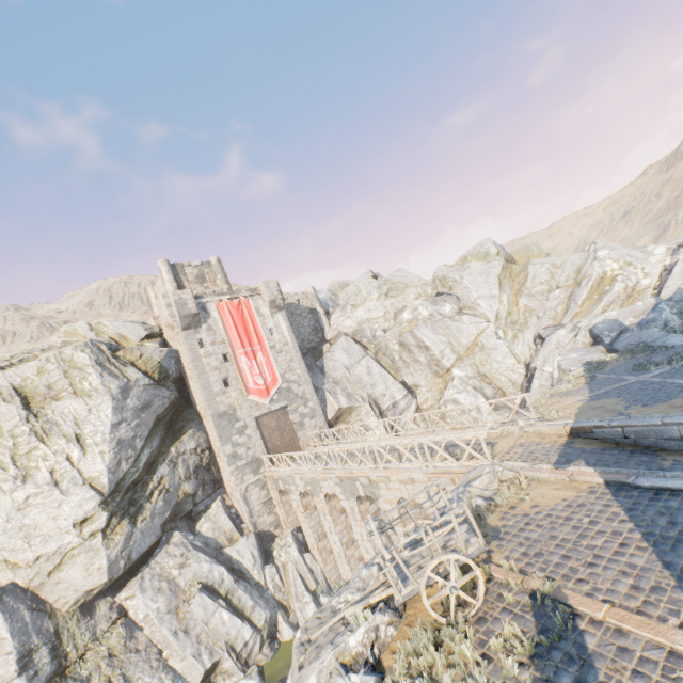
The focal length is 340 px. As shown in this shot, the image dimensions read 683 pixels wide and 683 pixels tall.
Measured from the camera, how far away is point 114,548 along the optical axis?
1845 centimetres

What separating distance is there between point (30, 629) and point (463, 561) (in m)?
21.7

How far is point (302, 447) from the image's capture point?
2784cm

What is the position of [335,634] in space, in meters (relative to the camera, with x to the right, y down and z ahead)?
(-0.11, 5.62, 6.55)

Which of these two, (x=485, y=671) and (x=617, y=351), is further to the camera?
(x=617, y=351)

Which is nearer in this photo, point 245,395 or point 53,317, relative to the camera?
point 245,395

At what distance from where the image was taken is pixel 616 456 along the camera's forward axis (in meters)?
10.8

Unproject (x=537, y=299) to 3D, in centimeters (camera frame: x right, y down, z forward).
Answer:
(1762, -379, 3072)

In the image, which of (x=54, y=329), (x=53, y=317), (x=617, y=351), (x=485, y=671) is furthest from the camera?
(x=53, y=317)

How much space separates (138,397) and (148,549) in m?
9.09

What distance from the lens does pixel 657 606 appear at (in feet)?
17.1

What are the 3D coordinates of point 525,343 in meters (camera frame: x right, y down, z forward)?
(15.52, 0.13, 28.80)

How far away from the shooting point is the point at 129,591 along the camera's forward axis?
18.5 m

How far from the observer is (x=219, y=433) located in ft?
79.7

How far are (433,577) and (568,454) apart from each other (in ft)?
25.9

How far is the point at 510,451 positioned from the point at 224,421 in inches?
753

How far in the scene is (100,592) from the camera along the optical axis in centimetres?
1802

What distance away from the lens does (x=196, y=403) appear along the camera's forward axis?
85.0ft

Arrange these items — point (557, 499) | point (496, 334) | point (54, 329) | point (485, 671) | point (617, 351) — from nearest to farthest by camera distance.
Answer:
point (485, 671) < point (557, 499) < point (617, 351) < point (496, 334) < point (54, 329)

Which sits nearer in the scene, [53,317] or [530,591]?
[530,591]

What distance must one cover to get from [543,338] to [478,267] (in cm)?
1053

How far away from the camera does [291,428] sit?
2800 cm

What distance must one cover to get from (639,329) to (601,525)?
19706mm
